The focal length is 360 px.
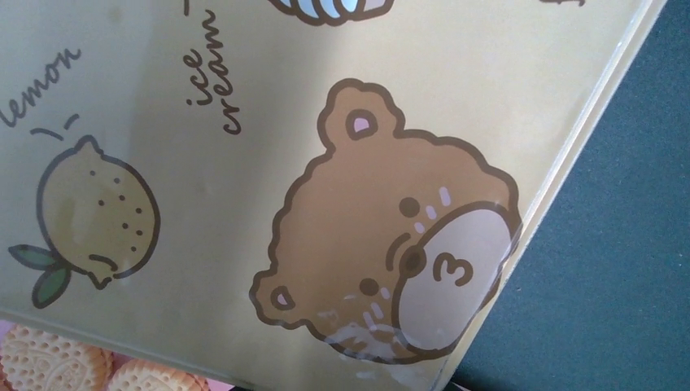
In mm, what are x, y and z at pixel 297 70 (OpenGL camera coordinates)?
(-17, 43, -120)

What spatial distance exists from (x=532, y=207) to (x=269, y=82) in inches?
4.07

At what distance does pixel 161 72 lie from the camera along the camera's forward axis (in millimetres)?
124

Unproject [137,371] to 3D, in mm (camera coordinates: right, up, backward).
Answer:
(-93, -76, -155)

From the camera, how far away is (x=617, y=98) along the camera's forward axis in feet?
0.393

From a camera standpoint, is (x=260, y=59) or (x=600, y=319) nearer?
(x=260, y=59)

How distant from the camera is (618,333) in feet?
0.461

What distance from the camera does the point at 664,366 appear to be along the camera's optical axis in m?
0.142

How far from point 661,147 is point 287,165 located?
0.430 ft

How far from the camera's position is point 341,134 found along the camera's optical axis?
12.4 cm

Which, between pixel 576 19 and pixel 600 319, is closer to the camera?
pixel 576 19

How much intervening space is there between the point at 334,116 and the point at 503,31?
61 mm

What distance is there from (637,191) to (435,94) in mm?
82

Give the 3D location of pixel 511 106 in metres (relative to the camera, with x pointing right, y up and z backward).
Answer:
(0.055, 0.031, -0.118)

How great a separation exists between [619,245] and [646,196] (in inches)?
0.79

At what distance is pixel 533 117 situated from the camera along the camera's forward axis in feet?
0.392

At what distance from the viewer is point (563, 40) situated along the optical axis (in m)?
0.114

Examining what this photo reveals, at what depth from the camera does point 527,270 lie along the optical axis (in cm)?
13.8

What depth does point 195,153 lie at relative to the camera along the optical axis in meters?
0.130

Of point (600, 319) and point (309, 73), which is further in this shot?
point (600, 319)

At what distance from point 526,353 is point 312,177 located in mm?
115
